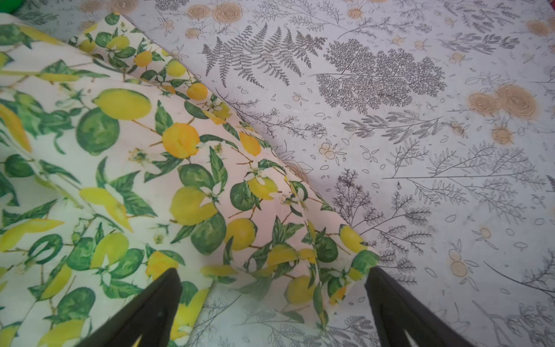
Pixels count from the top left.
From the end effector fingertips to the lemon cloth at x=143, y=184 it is 9 centimetres.
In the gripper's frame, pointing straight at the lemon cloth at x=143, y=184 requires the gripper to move up.
